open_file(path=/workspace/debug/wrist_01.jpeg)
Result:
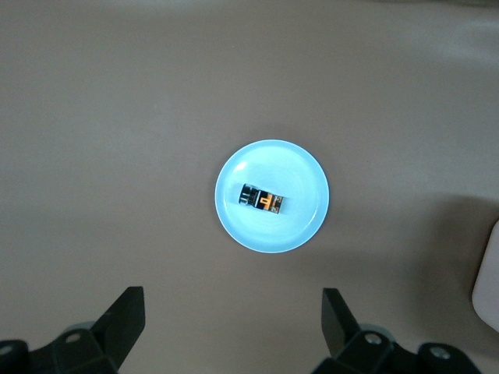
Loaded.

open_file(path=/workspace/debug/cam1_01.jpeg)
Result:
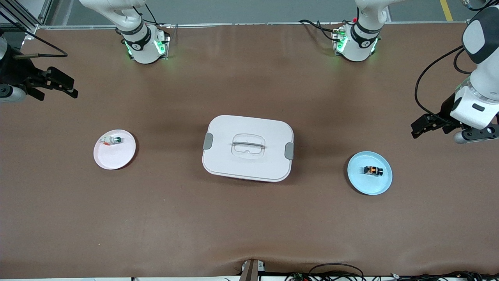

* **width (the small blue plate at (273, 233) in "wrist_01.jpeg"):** 19cm.
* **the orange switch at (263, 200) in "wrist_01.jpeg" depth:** 47cm.
